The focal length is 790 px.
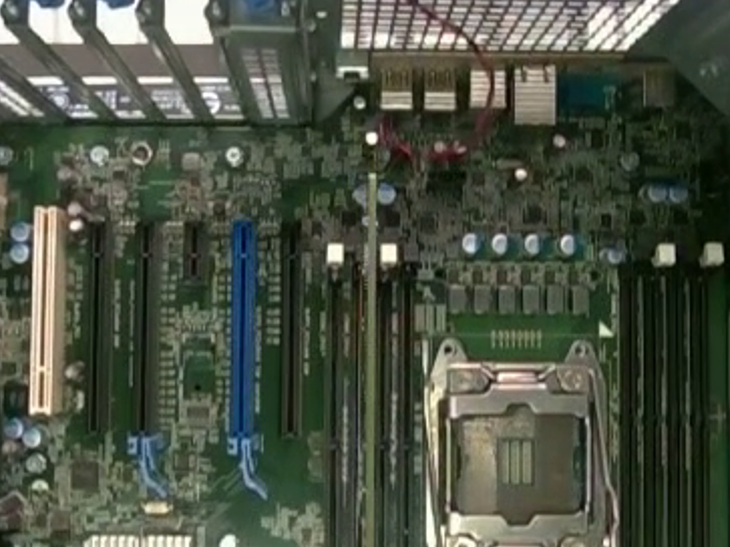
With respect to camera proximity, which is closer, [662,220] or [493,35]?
[493,35]

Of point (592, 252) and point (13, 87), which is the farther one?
point (592, 252)

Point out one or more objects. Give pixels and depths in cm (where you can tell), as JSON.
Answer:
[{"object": "ram", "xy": [371, 395]}, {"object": "CPU socket", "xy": [519, 463], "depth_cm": 33.1}]

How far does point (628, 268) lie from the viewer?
0.34m

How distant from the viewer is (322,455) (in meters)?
0.33

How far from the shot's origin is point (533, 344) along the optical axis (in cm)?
33.8

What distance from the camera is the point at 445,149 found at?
33.5 cm

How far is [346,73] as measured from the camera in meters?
0.32

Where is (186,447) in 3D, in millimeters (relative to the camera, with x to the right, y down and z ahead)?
(-75, 73, 328)

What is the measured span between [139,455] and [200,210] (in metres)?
0.11

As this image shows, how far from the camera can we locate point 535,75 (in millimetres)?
318

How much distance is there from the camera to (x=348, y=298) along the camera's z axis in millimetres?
336

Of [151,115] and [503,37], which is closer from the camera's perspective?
[503,37]

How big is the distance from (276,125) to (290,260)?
0.06 metres

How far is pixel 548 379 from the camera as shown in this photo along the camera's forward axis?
33.6 centimetres

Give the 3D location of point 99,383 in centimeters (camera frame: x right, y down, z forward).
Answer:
(-11.0, 4.5, 32.1)

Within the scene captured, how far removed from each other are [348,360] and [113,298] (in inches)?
4.06

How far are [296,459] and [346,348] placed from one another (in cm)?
5.1
